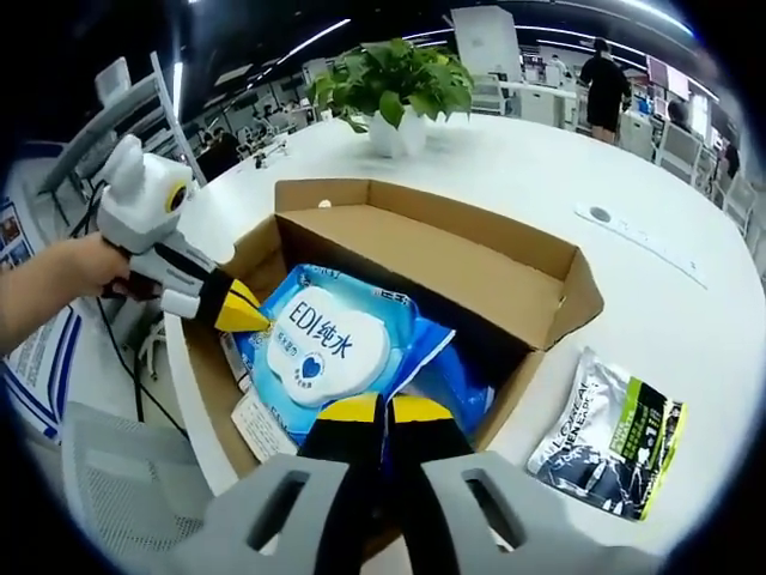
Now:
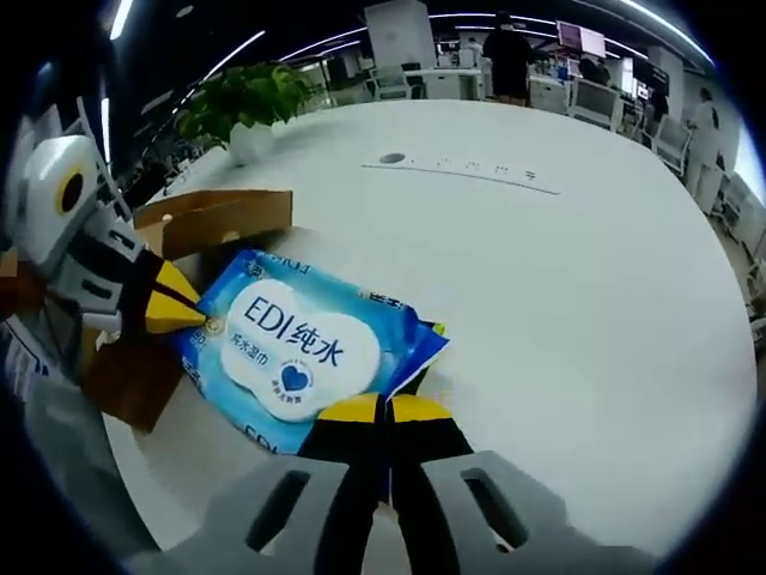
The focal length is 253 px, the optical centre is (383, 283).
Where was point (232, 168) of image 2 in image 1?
[368, 155]
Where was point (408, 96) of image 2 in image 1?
[502, 109]
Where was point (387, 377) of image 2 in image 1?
moved
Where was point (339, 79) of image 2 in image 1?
hidden
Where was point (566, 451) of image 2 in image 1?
out of view
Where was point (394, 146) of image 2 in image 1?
[588, 195]
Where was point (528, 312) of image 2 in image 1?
out of view
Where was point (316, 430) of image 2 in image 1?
on the gripper
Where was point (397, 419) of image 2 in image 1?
on the gripper
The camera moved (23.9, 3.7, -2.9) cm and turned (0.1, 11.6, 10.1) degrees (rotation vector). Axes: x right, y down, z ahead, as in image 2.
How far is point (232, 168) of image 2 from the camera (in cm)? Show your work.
Match in image 1: (368, 155)
Lens distortion: too large to triangulate
Depth by eye ≈ 60.8 cm
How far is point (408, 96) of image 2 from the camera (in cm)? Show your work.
Match in image 1: (502, 109)
Lens distortion: too large to triangulate
Depth by eye ≈ 241.9 cm
